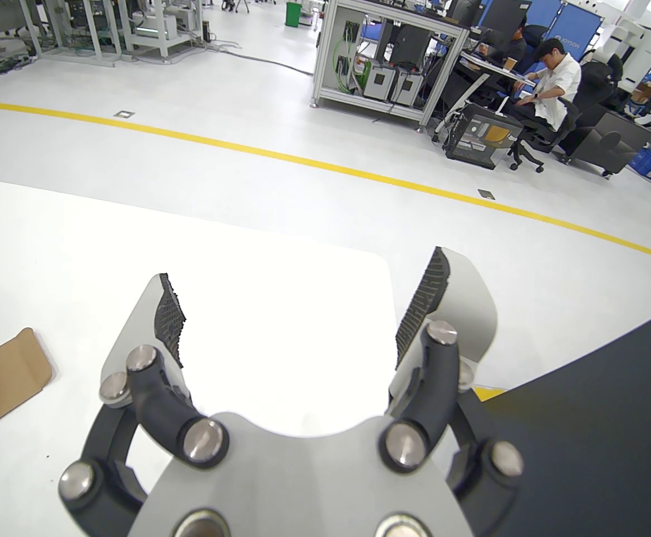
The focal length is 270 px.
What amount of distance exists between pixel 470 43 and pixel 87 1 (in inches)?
143.62

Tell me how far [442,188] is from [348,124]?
3.636 feet

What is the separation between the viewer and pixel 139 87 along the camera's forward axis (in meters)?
2.250

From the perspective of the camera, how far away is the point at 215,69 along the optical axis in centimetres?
285.1

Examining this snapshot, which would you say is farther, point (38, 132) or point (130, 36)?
point (130, 36)

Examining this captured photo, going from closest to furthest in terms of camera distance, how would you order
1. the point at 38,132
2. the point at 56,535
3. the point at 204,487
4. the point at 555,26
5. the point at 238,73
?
1. the point at 204,487
2. the point at 56,535
3. the point at 38,132
4. the point at 238,73
5. the point at 555,26

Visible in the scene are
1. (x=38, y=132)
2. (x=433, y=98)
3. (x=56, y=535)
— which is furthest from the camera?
(x=433, y=98)

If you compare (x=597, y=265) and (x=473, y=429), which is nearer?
(x=473, y=429)

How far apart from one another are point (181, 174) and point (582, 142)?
398.1 centimetres

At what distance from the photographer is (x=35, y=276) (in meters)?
0.315

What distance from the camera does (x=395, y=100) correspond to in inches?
100.31

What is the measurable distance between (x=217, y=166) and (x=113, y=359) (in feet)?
6.025

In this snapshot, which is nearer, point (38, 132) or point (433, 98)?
point (38, 132)

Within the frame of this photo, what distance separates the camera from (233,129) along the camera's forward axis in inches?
79.02

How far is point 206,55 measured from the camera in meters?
3.125

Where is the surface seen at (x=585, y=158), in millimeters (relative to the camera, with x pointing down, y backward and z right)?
(-1250, -2964, 2984)

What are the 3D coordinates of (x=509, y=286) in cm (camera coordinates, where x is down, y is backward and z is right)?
(10.2, -148.7, 100.8)

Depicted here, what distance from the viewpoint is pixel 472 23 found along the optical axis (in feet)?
7.967

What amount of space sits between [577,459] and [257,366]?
703 mm

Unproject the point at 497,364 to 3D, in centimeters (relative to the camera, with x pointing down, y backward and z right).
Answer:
(41.4, -115.3, 72.7)

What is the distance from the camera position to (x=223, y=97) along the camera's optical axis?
93.91 inches

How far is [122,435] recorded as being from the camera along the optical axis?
0.237 feet

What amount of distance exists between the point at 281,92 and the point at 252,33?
2786 mm
